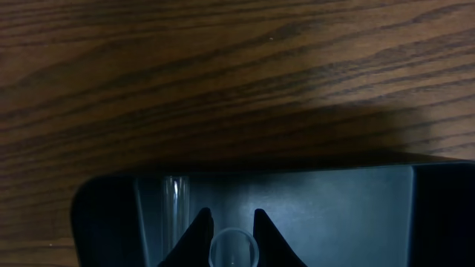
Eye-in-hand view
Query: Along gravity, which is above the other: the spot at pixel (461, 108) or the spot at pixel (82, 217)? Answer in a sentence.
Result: It's the spot at pixel (82, 217).
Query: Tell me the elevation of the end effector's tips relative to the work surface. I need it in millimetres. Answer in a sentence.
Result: I'd estimate 49 mm.
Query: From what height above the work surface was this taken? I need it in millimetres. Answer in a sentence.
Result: The camera is at 139 mm.
